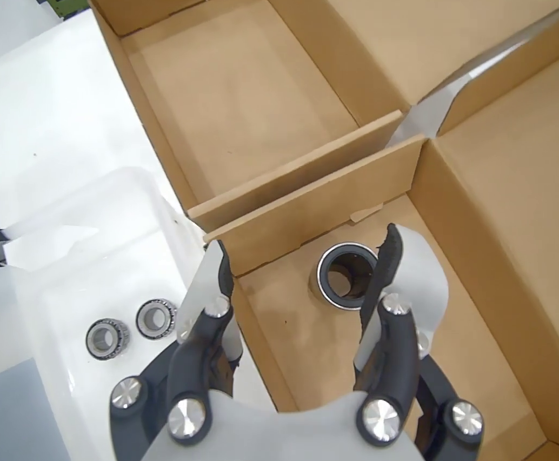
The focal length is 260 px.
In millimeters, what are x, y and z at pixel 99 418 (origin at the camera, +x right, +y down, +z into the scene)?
(-175, 181, 237)

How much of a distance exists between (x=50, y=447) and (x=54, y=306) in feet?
0.46

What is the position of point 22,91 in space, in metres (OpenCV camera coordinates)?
(-0.342, -0.186, 0.338)

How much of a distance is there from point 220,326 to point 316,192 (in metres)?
0.15

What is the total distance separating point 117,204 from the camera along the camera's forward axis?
8.57 inches

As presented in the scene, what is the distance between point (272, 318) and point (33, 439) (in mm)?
273

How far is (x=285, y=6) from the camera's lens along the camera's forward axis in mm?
309

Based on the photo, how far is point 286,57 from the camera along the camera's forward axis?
1.031 feet

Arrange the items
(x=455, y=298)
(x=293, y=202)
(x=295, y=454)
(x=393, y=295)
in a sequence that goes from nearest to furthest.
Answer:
(x=295, y=454), (x=393, y=295), (x=293, y=202), (x=455, y=298)

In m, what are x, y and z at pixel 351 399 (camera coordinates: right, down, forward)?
(0.017, 0.041, 0.059)

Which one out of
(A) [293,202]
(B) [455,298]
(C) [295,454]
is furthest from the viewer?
(B) [455,298]

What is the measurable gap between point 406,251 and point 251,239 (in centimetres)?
14.6

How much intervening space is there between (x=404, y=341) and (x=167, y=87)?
36.2 cm

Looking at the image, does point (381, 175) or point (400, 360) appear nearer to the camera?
point (400, 360)

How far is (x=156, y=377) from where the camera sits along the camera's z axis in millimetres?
76

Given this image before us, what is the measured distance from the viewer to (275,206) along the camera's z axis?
203 mm

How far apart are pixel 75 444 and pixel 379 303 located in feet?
1.09

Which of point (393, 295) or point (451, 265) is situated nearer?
point (393, 295)

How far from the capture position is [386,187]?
23.6 centimetres

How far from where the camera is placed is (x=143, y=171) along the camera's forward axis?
191 millimetres

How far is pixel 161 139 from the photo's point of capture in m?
0.28

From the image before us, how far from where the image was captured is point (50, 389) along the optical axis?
0.25 meters
